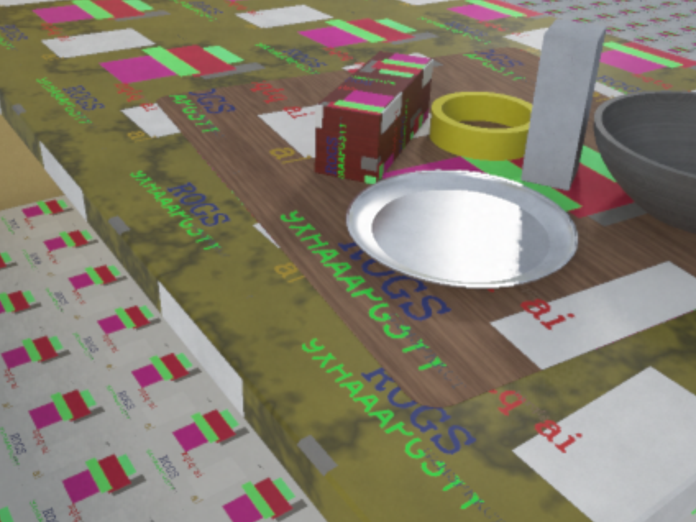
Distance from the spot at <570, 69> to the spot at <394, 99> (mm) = 127
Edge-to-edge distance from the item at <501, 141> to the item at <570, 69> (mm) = 8
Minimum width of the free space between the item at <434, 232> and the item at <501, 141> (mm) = 47
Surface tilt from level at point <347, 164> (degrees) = 90
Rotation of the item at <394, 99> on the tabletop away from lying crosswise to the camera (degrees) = 69
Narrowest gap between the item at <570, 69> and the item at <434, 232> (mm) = 25
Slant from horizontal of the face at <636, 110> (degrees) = 72
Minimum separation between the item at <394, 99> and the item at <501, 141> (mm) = 8
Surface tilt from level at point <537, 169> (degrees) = 90
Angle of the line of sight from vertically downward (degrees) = 57
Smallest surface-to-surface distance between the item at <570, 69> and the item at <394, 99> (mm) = 98
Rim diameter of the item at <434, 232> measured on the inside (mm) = 147
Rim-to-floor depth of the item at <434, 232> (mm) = 8
